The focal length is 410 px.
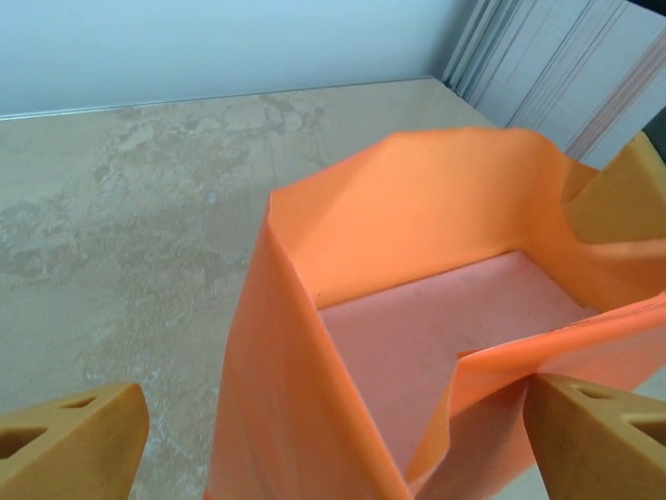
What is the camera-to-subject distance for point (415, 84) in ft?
2.169

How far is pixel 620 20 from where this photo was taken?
543mm

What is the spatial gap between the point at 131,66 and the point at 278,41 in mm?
197

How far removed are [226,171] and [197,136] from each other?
0.059 metres

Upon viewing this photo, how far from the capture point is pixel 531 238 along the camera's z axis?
181 millimetres

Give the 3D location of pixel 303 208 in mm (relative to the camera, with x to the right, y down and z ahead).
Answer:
(-7, -11, 119)

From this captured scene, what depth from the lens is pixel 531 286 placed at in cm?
17.4

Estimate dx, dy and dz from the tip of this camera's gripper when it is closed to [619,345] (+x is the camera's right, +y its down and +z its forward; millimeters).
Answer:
(72, -10, 6)

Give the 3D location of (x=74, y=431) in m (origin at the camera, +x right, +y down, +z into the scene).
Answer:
(-0.045, 0.032, 0.070)

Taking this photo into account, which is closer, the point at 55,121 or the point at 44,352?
the point at 44,352

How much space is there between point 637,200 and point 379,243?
84 mm

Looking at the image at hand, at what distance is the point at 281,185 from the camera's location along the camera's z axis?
1.341 feet

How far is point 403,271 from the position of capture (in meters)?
0.162

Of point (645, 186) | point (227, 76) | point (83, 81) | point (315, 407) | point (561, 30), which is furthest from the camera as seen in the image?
point (561, 30)

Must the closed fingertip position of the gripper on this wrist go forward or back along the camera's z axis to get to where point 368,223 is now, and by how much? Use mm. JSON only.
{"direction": "forward", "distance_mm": 47}

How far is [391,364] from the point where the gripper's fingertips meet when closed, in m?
0.052

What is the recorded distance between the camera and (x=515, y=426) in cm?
10.0

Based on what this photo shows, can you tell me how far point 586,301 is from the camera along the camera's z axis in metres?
0.167

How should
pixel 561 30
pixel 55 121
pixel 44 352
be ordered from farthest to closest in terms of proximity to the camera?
pixel 561 30, pixel 55 121, pixel 44 352

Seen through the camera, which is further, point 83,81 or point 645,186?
point 83,81

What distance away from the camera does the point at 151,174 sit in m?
0.372

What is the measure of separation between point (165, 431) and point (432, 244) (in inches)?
7.51

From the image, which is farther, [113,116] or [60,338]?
[113,116]

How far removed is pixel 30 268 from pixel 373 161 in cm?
27.4

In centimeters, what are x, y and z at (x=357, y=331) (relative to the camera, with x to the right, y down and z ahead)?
(1.0, 3.1, 14.7)

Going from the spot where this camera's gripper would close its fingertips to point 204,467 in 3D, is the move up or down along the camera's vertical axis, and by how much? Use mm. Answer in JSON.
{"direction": "down", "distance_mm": 91}
